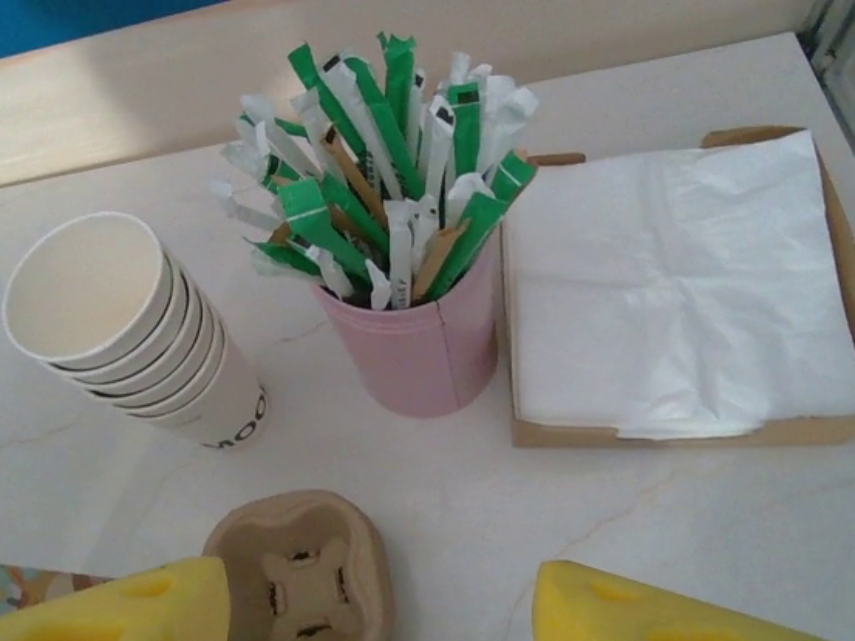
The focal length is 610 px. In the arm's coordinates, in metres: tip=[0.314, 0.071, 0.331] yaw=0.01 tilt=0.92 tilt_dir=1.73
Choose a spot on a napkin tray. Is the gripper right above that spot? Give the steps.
Napkin tray: pixel (670, 286)
Going straight down, the gripper lands at: (474, 637)
Gap right in the image ≈ 0.143 m
Gap up in the image ≈ 0.209 m
Image right, in the arm's axes = (cos(yaw), sin(yaw)) = (cos(0.01), sin(0.01)) = (1.000, 0.010)
Image up, in the arm's axes = (-sin(yaw), cos(yaw)) = (-0.010, 1.000)
Move = gap right × image right + gap up × image up = 0.143 × (1.000, 0.010) + 0.209 × (-0.010, 1.000) = (0.141, 0.210) m
Goal = tip + move = (0.314, 0.071) + (0.141, 0.210) = (0.455, 0.281) m
Length of the move = √(0.141² + 0.210²) = 0.253 m
Lined up (within 0.02 m)? 0.253 ≥ 0.02, so no
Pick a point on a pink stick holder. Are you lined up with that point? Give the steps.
Pink stick holder: pixel (407, 348)
Going straight down, the gripper lands at: (474, 637)
Gap right in the image ≈ -0.022 m
Gap up in the image ≈ 0.144 m
Image right, in the arm's axes = (cos(yaw), sin(yaw)) = (cos(0.01), sin(0.01)) = (1.000, 0.010)
Image up, in the arm's axes = (-sin(yaw), cos(yaw)) = (-0.010, 1.000)
Move = gap right × image right + gap up × image up = -0.022 × (1.000, 0.010) + 0.144 × (-0.010, 1.000) = (-0.023, 0.144) m
Goal = tip + move = (0.314, 0.071) + (-0.023, 0.144) = (0.291, 0.215) m
Length of the move = √((-0.023)² + 0.144²) = 0.146 m
Lined up (within 0.02 m)? 0.146 ≥ 0.02, so no
